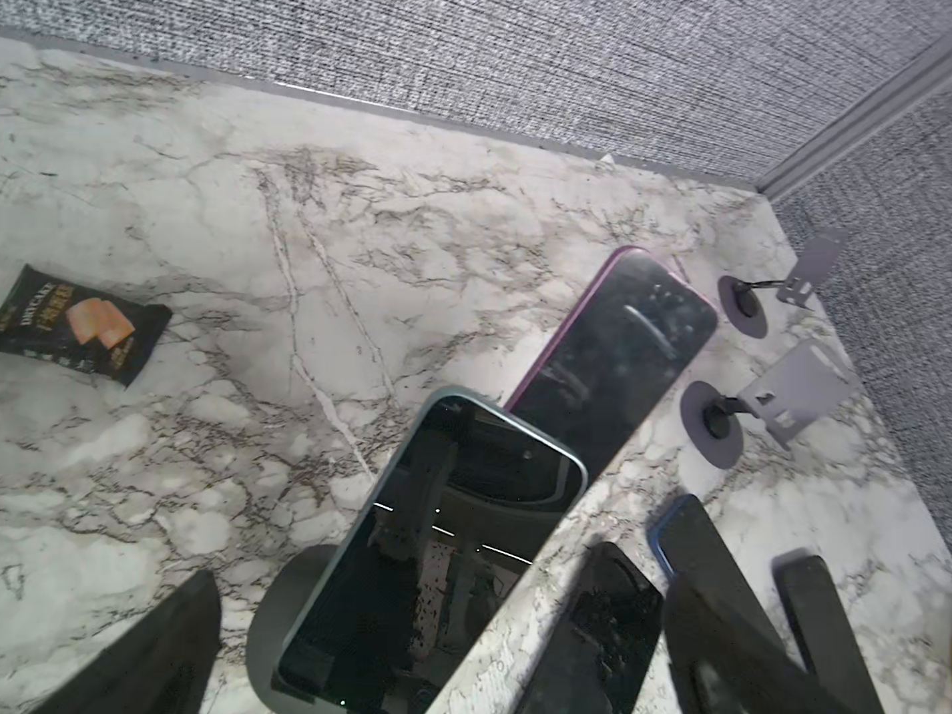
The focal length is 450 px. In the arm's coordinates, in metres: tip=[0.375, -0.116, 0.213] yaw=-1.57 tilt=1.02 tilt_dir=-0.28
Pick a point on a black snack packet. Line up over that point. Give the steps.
Black snack packet: pixel (68, 323)
Where the gripper would land: (331, 590)
Error right in the picture ≈ -0.139 m
Error up in the picture ≈ 0.121 m
Picture right, in the arm's axes = (cos(yaw), sin(yaw)) = (cos(-1.57), sin(-1.57)) = (0.001, -1.000)
Picture up, in the arm's axes = (-sin(yaw), cos(yaw)) = (1.000, 0.001)
Move = error right × picture right + error up × picture up = -0.139 × (0.001, -1.000) + 0.121 × (1.000, 0.001) = (0.121, 0.139) m
Target = tip + move = (0.375, -0.116) + (0.121, 0.139) = (0.496, 0.023) m
Distance to move = √(0.121² + 0.139²) = 0.184 m
Lined up before the move (within 0.02 m)? 0.184 ≥ 0.02, so no
